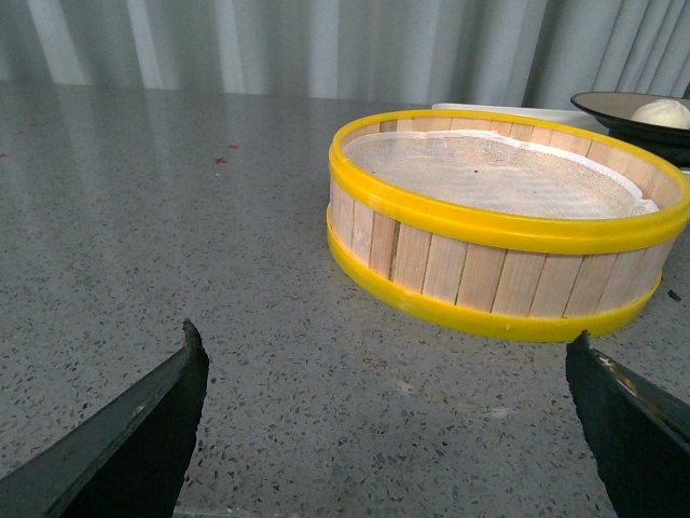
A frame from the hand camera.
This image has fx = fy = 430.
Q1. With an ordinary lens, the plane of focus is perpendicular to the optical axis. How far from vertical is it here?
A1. 31°.

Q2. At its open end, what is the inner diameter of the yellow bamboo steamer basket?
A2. 21.5 cm.

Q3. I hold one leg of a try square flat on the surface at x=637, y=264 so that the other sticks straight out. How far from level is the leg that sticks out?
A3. 1°.

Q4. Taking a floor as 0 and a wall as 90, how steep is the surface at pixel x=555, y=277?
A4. 89°.

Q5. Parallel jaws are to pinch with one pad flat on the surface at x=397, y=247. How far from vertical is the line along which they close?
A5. 89°.

